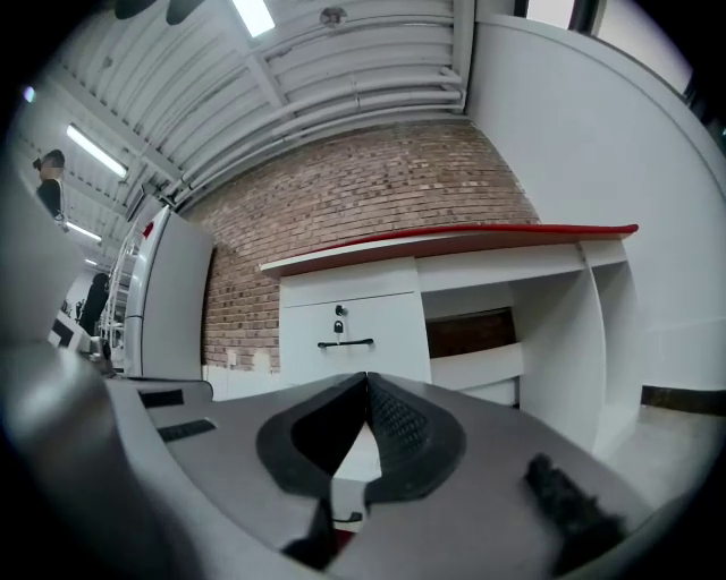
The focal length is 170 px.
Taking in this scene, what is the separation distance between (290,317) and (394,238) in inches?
11.16

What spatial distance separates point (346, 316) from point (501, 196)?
1.368 metres

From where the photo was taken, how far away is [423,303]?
73.2cm

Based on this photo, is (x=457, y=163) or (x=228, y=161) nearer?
(x=457, y=163)

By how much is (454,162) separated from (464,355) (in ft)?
4.514

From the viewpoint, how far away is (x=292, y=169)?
1.386 meters

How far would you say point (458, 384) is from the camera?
612 millimetres

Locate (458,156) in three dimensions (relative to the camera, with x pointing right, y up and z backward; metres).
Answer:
(0.744, 1.075, -1.086)

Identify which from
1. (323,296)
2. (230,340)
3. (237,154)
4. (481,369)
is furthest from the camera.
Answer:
(237,154)

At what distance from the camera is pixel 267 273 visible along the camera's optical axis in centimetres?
37.4

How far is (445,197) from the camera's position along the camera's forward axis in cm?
101.4

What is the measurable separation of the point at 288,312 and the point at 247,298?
1.003 meters

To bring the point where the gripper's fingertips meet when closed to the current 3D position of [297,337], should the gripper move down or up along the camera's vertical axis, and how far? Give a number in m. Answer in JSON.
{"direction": "down", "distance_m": 0.053}

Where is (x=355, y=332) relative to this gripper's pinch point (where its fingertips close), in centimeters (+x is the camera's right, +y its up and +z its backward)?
(-1.6, -3.4, -23.0)

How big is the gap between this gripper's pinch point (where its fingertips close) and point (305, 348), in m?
0.282

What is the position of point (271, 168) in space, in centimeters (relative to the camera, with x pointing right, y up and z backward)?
(-102.3, 130.2, -147.5)

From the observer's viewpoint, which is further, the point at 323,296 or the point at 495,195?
the point at 495,195

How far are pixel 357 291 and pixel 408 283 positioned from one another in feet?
0.350

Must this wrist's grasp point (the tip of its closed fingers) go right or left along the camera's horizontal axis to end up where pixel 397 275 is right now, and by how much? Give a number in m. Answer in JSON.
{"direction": "right", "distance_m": 0.070}

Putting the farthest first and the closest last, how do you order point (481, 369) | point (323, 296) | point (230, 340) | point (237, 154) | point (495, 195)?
point (237, 154) → point (230, 340) → point (495, 195) → point (481, 369) → point (323, 296)

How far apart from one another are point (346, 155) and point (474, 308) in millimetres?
1557

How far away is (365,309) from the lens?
1.131 feet

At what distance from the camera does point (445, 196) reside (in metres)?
1.016

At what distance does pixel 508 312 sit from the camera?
30.46 inches

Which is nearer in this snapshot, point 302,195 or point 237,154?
point 302,195

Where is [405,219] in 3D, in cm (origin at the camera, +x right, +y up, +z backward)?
(24.3, 44.3, -102.4)

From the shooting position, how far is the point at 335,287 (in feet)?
1.213
